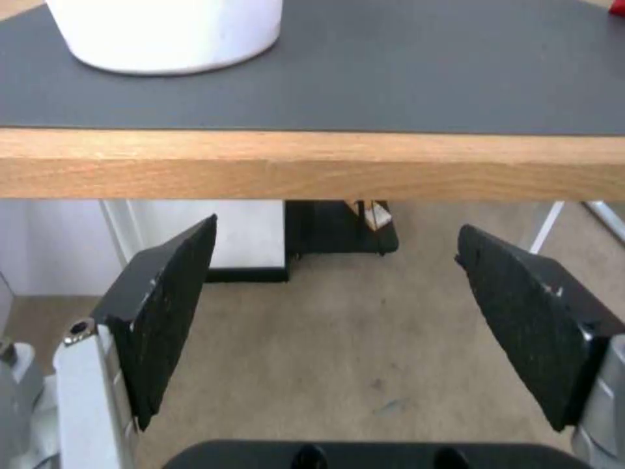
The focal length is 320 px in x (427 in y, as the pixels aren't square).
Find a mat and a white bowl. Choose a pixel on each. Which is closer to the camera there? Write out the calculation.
Mat: pixel (364, 71), depth ≈ 26.0 cm
White bowl: pixel (166, 32), depth ≈ 21.7 cm
Compare the depths: 21.7 < 26.0
Closer to the camera: white bowl
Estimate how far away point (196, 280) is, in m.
0.11
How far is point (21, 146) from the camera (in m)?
0.18
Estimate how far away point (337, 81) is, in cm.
24.5
